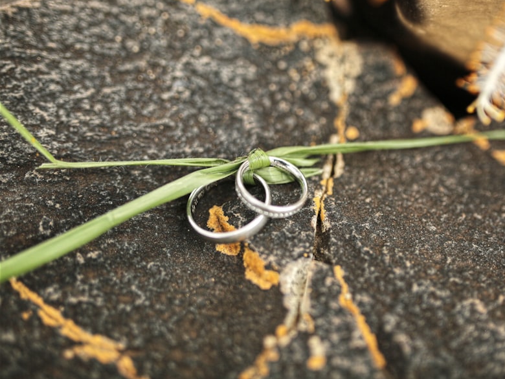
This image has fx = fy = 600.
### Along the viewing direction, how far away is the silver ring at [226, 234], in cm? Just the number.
15.4

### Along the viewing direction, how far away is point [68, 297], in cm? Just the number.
14.7

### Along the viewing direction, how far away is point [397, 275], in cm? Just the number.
15.5

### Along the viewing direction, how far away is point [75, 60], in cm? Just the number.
17.8

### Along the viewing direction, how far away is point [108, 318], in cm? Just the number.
14.6

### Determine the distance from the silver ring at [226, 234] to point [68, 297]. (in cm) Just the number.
4.1

